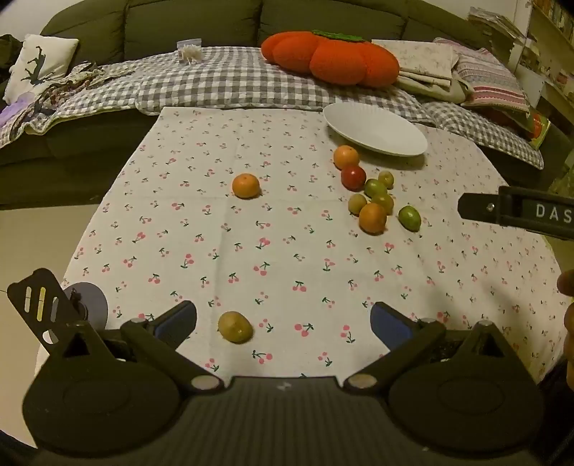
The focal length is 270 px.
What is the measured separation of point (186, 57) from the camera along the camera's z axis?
1.936 feet

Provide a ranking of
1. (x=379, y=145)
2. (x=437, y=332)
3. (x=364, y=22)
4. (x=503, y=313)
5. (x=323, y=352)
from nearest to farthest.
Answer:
1. (x=437, y=332)
2. (x=323, y=352)
3. (x=503, y=313)
4. (x=379, y=145)
5. (x=364, y=22)

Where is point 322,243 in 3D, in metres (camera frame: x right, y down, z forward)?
(0.046, 0.003, 0.311)

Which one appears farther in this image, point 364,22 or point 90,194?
point 364,22

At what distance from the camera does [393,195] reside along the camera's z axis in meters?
0.388

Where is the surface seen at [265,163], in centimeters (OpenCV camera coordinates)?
(-2.9, -12.3, 41.1)

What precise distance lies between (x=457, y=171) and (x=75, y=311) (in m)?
0.662

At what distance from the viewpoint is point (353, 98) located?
55.6 centimetres

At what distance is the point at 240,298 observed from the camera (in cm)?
25.7

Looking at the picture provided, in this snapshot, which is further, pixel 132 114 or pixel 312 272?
pixel 132 114

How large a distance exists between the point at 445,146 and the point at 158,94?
68.9 centimetres

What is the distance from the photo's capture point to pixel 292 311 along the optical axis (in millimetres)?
252

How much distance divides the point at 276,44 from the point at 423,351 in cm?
71.4

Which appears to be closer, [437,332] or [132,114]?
[437,332]

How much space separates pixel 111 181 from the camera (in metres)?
0.670

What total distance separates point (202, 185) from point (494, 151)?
84.7 cm

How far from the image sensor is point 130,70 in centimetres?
67.2

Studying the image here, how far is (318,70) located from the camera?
50.7 centimetres

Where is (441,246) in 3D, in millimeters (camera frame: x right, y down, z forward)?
(217, 7, 323)

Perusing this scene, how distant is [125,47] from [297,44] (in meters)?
0.846

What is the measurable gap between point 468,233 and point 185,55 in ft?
2.619

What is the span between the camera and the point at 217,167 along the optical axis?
39.2 cm

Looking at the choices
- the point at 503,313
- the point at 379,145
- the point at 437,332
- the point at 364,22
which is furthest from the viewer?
the point at 364,22
